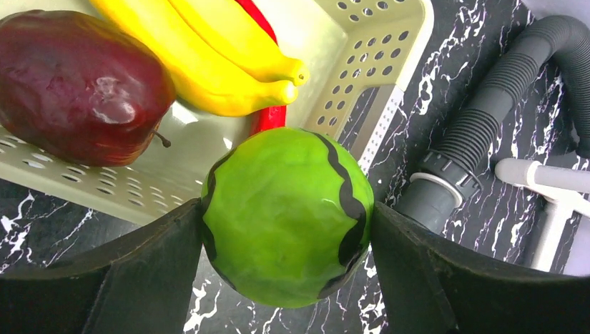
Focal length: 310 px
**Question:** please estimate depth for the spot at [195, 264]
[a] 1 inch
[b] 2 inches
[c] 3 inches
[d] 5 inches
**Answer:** d

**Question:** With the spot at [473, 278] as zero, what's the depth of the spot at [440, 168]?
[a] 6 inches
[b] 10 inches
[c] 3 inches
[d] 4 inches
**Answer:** b

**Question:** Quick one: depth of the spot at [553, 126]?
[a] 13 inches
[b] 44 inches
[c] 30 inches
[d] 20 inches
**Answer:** d

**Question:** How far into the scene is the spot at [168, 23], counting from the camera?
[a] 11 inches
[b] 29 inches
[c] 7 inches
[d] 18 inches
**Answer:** c

